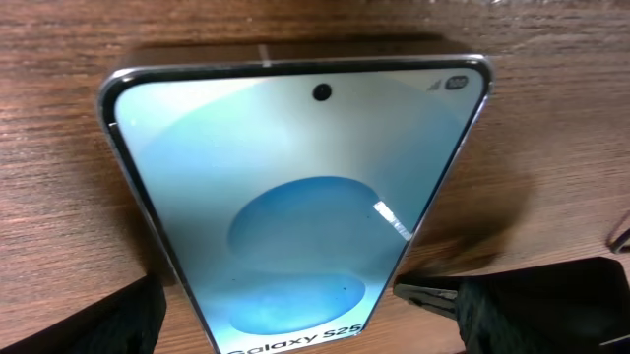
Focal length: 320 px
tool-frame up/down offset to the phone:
up 2 inches
